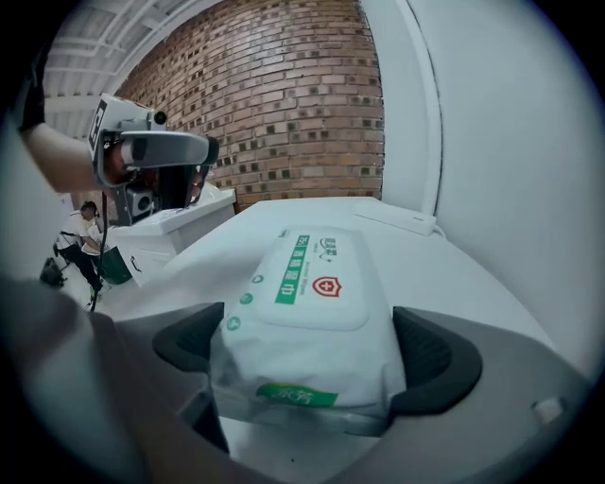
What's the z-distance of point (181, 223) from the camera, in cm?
I'd estimate 42.4 centimeters.
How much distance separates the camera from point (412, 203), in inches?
About 16.5 inches from the camera.
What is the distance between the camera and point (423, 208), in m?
Around 0.337 meters.
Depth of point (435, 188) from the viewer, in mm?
Its depth is about 296 millimeters.
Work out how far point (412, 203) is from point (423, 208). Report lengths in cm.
Somewhere around 9.3 centimeters.
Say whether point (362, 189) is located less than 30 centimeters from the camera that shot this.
No
